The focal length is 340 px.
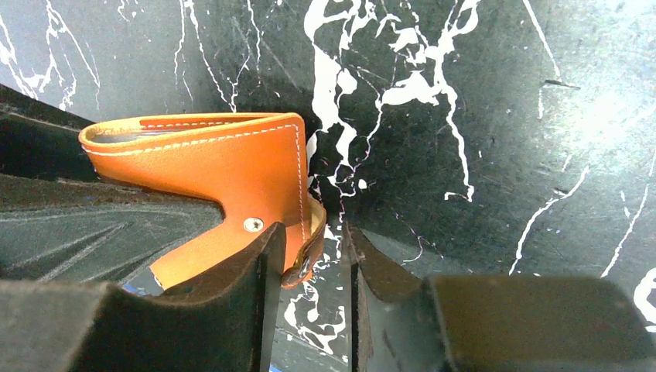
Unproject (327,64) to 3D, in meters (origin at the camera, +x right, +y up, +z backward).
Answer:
(0.000, 0.045, -0.122)

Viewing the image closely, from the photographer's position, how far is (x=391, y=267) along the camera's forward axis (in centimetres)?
9.1

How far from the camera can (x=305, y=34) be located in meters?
0.12

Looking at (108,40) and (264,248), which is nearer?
(264,248)

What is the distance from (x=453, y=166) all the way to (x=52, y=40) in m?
0.21

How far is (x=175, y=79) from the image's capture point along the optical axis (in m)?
0.15

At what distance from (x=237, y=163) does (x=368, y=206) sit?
0.196 ft

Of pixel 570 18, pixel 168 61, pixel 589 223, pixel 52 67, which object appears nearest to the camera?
pixel 570 18

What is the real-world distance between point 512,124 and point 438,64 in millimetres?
31

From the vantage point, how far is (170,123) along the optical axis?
0.12 m

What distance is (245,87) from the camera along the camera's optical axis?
0.14 metres

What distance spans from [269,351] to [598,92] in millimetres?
128

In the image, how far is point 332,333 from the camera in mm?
216

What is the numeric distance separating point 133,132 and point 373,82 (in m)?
0.09

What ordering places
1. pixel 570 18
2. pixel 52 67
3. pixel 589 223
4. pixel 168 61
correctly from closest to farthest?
1. pixel 570 18
2. pixel 589 223
3. pixel 168 61
4. pixel 52 67

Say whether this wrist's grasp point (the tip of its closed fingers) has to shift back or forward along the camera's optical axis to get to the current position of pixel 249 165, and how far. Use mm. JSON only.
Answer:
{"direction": "back", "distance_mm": 20}

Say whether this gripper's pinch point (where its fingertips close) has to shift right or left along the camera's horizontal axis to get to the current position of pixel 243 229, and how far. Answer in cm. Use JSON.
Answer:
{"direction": "left", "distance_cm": 3.0}

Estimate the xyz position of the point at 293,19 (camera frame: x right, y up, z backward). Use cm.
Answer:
(-1.2, 6.0, -11.8)

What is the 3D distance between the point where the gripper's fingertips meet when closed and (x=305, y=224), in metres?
0.006

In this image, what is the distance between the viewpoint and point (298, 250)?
6.08 inches

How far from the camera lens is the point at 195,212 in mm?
131

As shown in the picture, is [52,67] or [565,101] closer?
[565,101]

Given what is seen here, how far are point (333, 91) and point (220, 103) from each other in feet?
0.19

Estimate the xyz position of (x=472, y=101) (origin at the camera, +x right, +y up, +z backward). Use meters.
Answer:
(0.047, 0.029, -0.109)

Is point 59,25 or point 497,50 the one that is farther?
point 59,25

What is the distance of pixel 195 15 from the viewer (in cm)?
13.3

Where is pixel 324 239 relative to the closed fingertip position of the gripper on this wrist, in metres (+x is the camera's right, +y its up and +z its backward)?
(0.006, -0.008, -0.022)
